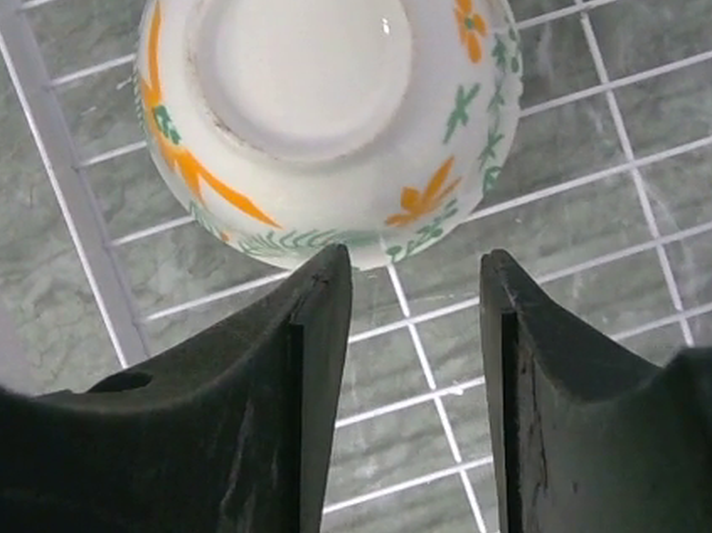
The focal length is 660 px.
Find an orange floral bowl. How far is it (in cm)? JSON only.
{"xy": [329, 59], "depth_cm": 15.6}
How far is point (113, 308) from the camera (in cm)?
25.2
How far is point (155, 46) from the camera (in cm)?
16.3
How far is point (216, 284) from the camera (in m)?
0.255
